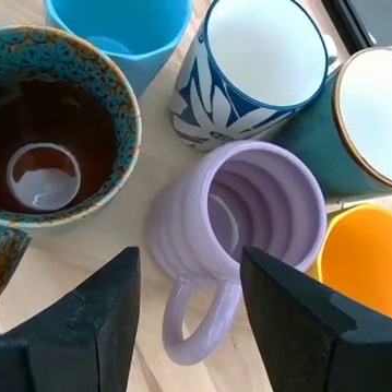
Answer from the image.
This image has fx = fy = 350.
Forward gap along the approach axis between gripper tips and the ribbed lavender ceramic mug at (240, 220)?
Answer: 16.9cm
which way to nudge the arm for the ribbed lavender ceramic mug at (240, 220), left or right
Answer: Right
